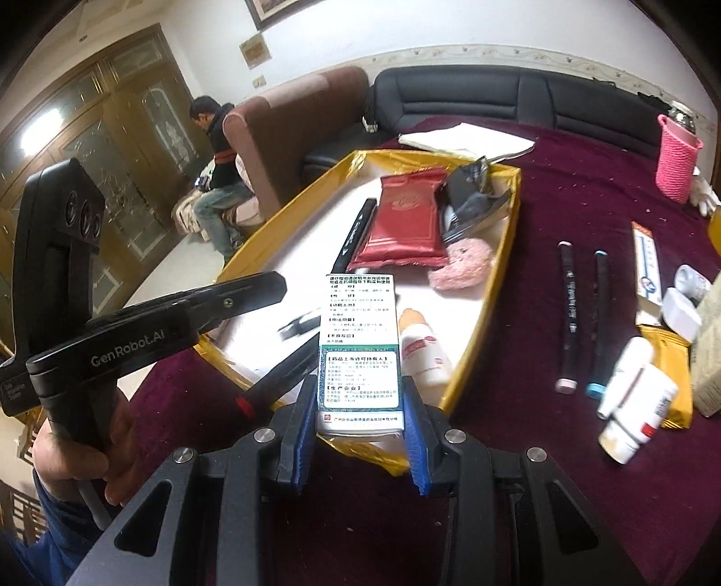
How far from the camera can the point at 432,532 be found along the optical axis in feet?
0.38

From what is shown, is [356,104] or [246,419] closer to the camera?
[246,419]

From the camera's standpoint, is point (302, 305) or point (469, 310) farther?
point (302, 305)

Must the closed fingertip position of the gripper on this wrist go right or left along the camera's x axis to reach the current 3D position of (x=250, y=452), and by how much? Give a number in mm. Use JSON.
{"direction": "left", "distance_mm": 31}

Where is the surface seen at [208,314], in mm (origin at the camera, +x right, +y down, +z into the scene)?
(-66, 2, 111)

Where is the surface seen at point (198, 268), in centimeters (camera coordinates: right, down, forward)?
(-126.0, -33.5, 194.5)

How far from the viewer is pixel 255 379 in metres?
0.20

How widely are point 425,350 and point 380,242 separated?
0.11 meters

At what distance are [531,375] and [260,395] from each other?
0.17m

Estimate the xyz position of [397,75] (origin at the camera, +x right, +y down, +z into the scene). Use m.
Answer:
(0.231, -1.309, 1.111)

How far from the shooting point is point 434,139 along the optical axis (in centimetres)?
40.7

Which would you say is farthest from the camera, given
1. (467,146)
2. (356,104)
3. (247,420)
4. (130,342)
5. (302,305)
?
(356,104)

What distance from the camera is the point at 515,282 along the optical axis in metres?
0.21

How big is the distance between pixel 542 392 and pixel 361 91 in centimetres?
183.1

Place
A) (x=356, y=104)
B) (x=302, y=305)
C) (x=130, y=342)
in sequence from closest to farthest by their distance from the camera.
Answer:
1. (x=130, y=342)
2. (x=302, y=305)
3. (x=356, y=104)

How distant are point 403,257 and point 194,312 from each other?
163 mm

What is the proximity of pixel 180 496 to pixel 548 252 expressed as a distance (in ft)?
0.99

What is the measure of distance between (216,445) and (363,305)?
0.17 metres

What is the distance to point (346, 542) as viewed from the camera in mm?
123

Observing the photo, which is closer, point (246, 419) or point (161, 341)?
point (161, 341)

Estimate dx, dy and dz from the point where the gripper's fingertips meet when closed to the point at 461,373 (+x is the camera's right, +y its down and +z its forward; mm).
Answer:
(53, -4, 5)

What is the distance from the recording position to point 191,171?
2.37 metres

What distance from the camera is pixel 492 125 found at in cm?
43.7

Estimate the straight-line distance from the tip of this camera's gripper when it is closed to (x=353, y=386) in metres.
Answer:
0.02

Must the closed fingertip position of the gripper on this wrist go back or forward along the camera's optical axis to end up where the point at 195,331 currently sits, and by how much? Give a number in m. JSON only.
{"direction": "back", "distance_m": 0.031}

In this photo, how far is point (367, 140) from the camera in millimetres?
1214

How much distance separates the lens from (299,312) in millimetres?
240
